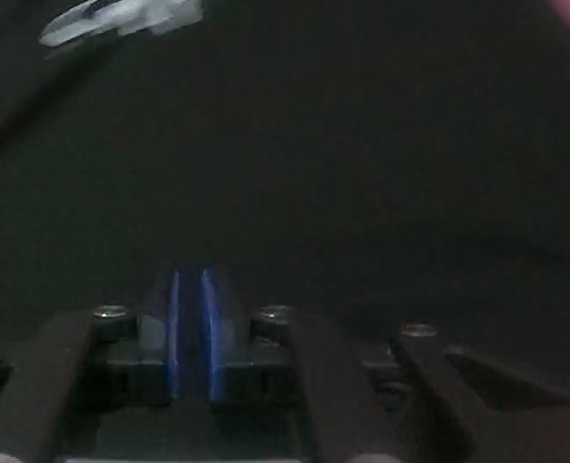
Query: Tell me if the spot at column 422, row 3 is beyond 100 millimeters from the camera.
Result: Yes.
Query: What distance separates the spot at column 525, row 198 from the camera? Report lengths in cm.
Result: 19.0
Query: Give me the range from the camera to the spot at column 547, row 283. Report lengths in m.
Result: 0.170
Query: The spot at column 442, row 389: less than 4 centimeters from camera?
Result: No.
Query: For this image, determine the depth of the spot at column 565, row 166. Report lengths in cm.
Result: 19.0
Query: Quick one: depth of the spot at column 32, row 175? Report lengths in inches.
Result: 12.2
